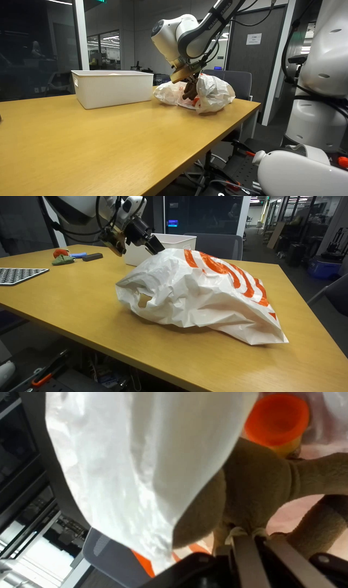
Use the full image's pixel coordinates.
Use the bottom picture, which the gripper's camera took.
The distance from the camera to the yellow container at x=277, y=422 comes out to 20.9 centimetres.
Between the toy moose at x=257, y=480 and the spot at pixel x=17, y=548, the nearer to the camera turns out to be the toy moose at x=257, y=480.
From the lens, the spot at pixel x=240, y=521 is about 14.7 centimetres away.
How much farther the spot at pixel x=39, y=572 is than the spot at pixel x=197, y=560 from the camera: 515.9 centimetres.
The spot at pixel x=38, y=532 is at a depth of 534.0 centimetres.
